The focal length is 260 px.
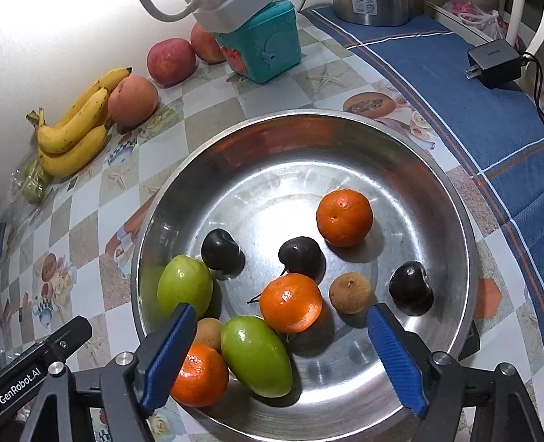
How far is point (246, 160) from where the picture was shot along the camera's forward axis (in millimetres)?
208

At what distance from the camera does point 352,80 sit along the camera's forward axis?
0.235 metres

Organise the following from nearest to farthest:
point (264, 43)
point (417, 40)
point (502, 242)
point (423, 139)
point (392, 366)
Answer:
point (392, 366) → point (502, 242) → point (423, 139) → point (264, 43) → point (417, 40)

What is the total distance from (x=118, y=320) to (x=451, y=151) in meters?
0.335

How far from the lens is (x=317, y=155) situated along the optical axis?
0.652ft

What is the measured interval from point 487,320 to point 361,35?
0.361m

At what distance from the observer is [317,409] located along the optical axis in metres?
0.126

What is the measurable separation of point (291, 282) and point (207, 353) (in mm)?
63

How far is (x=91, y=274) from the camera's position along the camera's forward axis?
225 mm

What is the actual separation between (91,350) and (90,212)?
16.2cm

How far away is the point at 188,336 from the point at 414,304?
133 mm

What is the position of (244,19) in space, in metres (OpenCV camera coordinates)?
(-0.027, -0.189, 0.185)

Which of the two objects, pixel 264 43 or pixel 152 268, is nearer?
pixel 152 268

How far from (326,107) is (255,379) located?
9.10 inches

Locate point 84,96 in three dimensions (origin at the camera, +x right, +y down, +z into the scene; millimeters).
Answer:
(-290, -199, 287)

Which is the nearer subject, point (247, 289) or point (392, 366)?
point (392, 366)

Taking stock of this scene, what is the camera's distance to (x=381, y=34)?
0.882 ft

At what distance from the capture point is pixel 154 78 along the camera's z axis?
30.5 centimetres

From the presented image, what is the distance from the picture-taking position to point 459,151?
0.175m

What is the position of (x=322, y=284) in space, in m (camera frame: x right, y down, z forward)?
(0.034, 0.042, 0.165)

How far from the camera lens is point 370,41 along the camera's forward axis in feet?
0.869

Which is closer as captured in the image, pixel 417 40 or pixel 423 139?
pixel 423 139

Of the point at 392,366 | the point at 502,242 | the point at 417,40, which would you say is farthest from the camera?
the point at 417,40
